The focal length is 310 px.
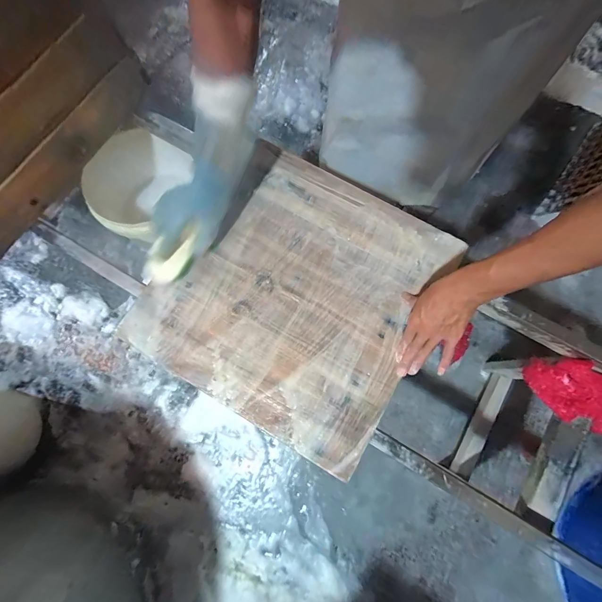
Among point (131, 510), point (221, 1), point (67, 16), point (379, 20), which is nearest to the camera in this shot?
point (221, 1)

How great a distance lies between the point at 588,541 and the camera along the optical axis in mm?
898

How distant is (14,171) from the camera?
2.050 feet

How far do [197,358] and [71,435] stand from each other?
691 millimetres

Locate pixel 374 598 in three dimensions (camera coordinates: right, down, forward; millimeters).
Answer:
(215, 873, 923)

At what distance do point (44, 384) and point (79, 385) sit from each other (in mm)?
114

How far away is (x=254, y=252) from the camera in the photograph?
0.643 metres

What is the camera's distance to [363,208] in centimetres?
67.0

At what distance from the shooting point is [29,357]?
3.562 ft

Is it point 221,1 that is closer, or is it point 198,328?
point 221,1

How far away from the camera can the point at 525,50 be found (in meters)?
0.468

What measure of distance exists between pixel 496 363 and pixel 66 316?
1.489 meters

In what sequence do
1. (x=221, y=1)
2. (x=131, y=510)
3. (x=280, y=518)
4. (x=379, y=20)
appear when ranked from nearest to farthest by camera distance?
(x=221, y=1), (x=379, y=20), (x=131, y=510), (x=280, y=518)

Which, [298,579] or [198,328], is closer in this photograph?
[198,328]

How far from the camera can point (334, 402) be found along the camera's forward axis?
0.577 meters

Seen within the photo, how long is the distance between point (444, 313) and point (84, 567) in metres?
0.964

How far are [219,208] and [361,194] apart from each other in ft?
0.993

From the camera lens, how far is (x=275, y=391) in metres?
0.580

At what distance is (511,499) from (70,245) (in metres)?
1.389

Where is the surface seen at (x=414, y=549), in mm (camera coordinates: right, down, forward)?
(346, 758, 958)

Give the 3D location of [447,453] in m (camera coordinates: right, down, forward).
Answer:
(0.453, 0.469, 0.970)

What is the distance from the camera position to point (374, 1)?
493 millimetres
